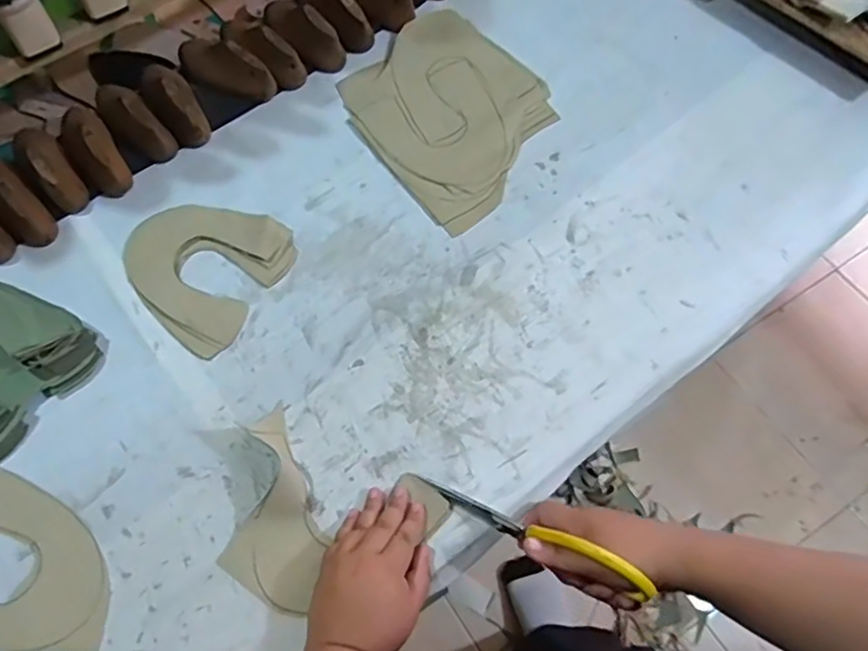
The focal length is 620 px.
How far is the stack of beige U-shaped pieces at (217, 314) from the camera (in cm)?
68.2
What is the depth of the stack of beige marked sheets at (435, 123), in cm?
74.2
